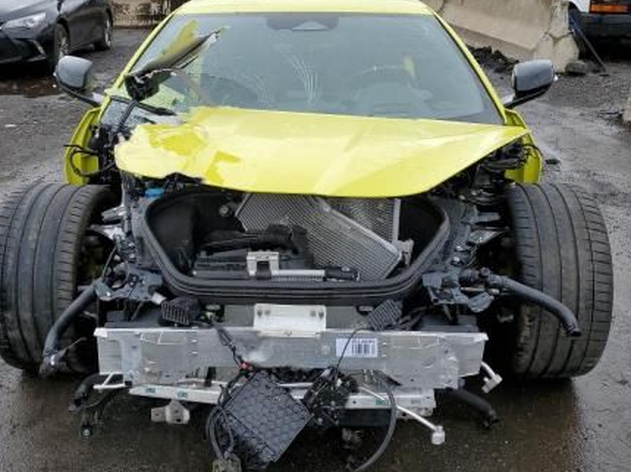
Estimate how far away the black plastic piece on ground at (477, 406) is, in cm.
307.7
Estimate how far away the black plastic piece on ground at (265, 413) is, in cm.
260.9
